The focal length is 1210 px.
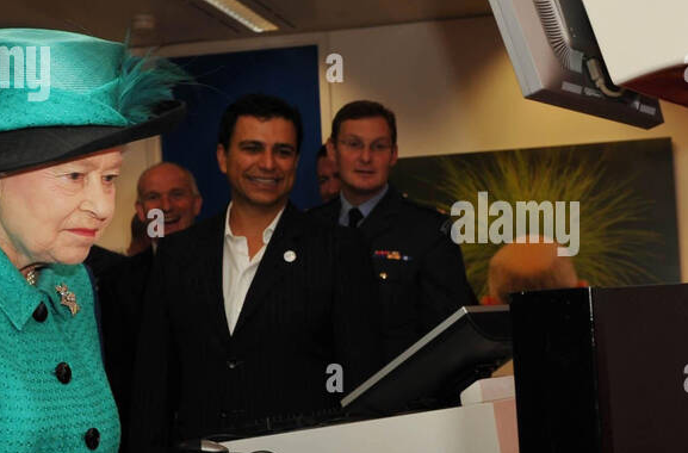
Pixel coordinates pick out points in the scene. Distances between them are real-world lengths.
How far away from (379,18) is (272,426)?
182 inches

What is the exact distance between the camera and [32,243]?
4.79 feet

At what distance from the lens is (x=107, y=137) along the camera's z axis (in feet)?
4.71

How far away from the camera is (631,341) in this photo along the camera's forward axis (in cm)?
118

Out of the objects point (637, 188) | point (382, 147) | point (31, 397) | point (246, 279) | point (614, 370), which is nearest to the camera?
point (614, 370)

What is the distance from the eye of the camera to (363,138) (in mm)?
3923

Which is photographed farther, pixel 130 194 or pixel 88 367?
pixel 130 194

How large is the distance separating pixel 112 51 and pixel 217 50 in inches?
208

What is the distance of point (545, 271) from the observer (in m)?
2.88

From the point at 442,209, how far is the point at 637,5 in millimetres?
5108

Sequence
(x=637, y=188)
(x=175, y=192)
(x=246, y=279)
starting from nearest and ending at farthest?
(x=246, y=279)
(x=175, y=192)
(x=637, y=188)

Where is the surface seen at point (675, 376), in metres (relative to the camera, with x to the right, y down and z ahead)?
(0.35, 0.16, 1.23)

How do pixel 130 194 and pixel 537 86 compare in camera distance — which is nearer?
pixel 537 86

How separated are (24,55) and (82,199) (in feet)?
0.59

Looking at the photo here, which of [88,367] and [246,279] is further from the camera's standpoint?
[246,279]

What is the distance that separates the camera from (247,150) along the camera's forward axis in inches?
115

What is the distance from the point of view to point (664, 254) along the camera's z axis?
19.4ft

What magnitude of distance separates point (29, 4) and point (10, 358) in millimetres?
4979

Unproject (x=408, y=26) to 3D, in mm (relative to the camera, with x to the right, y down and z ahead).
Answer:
(344, -1051, 6428)

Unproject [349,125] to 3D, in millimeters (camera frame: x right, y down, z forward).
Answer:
(23, -323, 3935)

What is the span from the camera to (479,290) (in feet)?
20.2

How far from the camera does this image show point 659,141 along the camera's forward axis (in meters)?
5.99

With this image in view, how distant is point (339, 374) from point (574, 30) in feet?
4.88
